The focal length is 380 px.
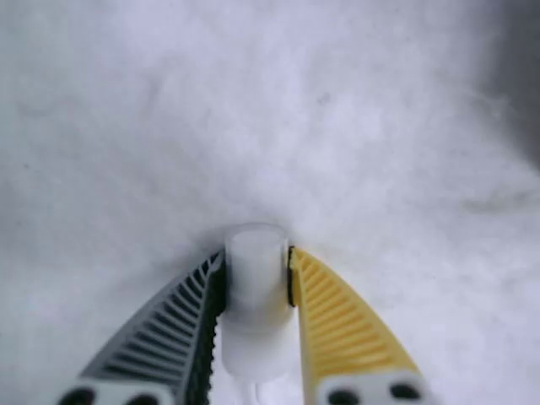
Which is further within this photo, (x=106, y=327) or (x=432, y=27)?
(x=106, y=327)

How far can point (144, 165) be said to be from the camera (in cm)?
12.5

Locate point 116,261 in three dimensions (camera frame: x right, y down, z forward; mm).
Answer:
(-56, 21, 137)

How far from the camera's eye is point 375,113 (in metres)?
0.121

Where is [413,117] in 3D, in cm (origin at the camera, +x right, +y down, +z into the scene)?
(4.5, -2.7, 12.1)

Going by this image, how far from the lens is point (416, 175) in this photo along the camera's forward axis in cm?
12.5

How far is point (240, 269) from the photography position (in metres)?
0.118

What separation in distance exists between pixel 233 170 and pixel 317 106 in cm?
3.4

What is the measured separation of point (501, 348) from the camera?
0.462ft

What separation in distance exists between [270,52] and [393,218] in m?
0.067

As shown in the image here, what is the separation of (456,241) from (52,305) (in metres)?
0.147

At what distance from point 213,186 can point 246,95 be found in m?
0.031

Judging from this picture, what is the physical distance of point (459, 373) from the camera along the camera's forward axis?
0.471 feet

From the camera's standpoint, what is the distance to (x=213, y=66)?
0.386 feet

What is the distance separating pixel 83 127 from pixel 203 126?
0.126 ft

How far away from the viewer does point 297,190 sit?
0.126 metres

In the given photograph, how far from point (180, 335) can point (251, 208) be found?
0.050m

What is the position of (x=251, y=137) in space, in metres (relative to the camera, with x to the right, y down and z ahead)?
(-0.006, -0.021, 0.122)

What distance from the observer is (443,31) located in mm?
116
